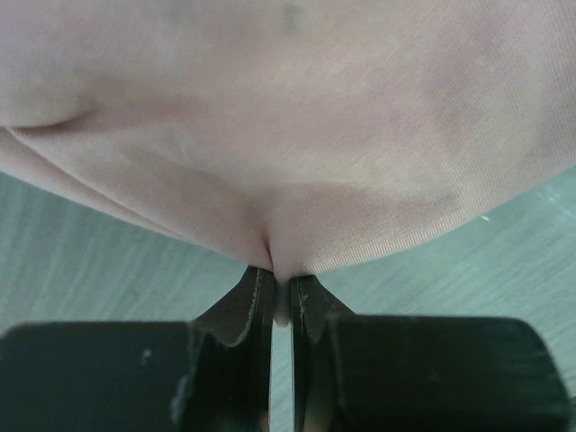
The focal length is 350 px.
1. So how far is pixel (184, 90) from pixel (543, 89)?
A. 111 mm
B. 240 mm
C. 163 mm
A
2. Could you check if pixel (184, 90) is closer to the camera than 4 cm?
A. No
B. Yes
A
